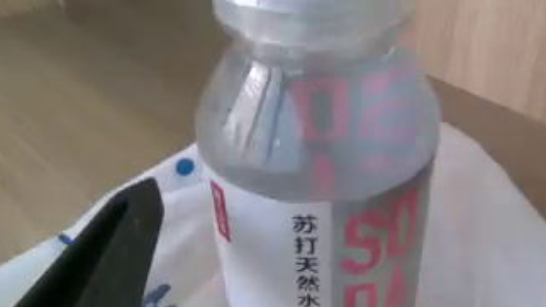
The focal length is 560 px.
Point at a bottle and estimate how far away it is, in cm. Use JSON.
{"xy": [317, 119], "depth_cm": 10.2}
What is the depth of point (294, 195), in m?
0.11
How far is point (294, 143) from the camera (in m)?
0.10
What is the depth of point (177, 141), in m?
0.39
